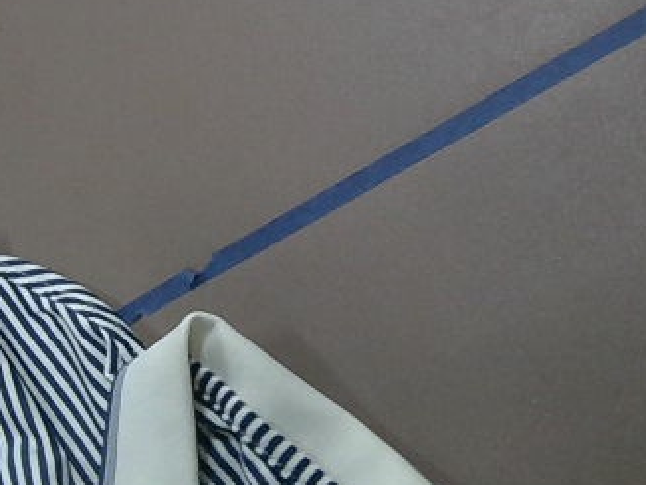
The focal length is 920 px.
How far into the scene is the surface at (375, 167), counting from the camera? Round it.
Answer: 36 cm
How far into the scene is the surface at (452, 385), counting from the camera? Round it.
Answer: 31 cm
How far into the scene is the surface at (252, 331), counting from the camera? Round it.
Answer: 35 cm
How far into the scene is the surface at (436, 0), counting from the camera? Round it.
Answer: 37 cm
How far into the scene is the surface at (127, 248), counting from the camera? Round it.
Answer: 39 cm
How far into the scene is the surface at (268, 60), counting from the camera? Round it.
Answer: 40 cm
